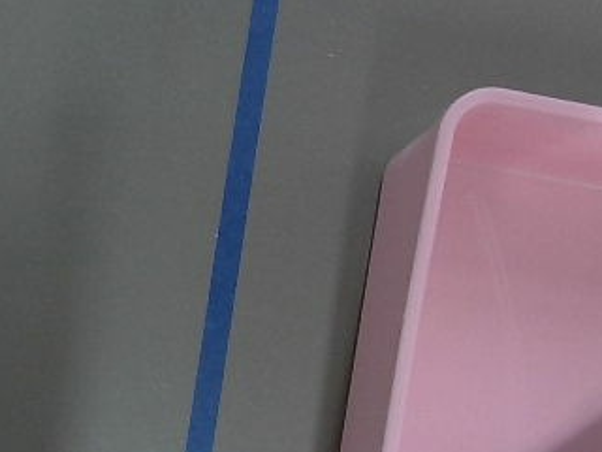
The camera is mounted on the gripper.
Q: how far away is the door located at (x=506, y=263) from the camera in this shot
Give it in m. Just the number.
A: Door not found.
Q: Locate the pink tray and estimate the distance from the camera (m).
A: (x=535, y=349), 0.347m
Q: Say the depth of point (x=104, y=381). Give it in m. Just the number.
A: 0.327
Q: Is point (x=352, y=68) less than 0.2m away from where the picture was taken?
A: No.
